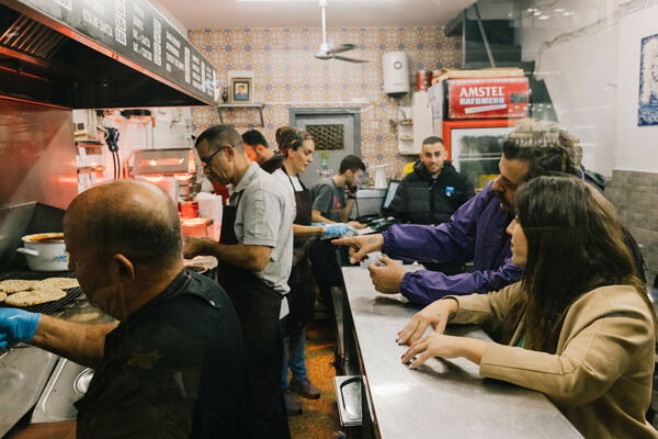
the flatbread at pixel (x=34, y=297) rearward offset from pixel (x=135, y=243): 0.2m
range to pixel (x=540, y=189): 1.6m
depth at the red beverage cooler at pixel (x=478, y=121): 4.2m
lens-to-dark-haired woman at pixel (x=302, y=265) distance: 3.1m
